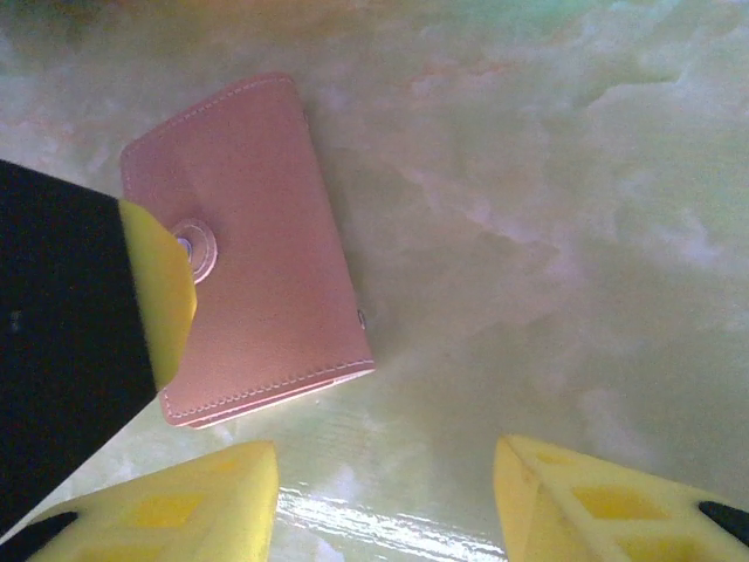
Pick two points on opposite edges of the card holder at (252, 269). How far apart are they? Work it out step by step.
Real size ≈ 10.6 cm
Edge pixels: (191, 107), (273, 403)
Apparent size = √((273 - 191)² + (403 - 107)²) = 307 px
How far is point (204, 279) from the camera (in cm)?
14.6
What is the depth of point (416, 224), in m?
0.153
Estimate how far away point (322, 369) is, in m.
0.132
